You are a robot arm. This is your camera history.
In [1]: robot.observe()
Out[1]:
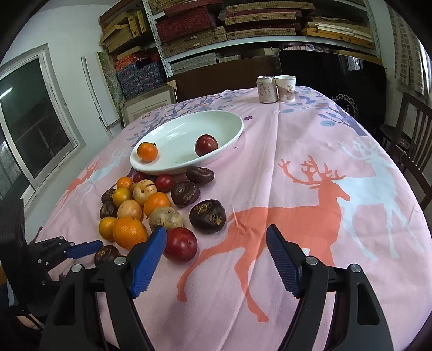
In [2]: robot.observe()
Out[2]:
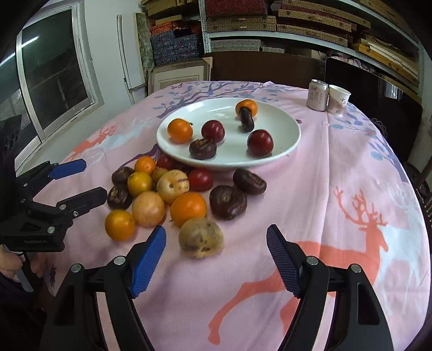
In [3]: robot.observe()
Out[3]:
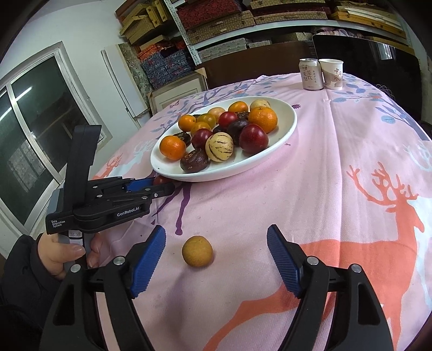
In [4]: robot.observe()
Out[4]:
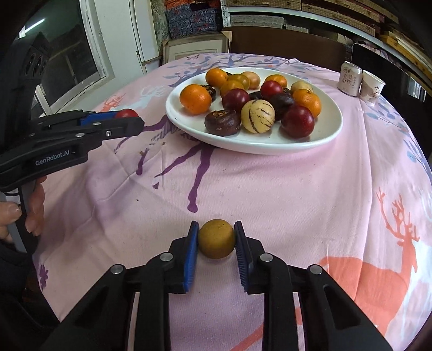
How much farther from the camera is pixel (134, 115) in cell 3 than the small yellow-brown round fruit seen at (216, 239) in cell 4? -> 125.3 centimeters
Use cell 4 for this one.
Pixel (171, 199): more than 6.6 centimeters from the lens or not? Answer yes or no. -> Yes
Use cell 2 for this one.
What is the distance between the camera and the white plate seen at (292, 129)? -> 26.6 centimeters
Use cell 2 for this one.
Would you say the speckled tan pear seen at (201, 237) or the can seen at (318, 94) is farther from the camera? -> The can
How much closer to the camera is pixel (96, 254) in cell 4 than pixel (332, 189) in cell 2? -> 7.5 centimeters
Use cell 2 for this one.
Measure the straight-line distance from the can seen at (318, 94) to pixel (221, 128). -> 34.2 centimeters
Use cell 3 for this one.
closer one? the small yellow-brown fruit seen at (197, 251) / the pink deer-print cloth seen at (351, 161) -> The small yellow-brown fruit
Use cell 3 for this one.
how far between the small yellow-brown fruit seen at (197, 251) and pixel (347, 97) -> 42.5 centimeters
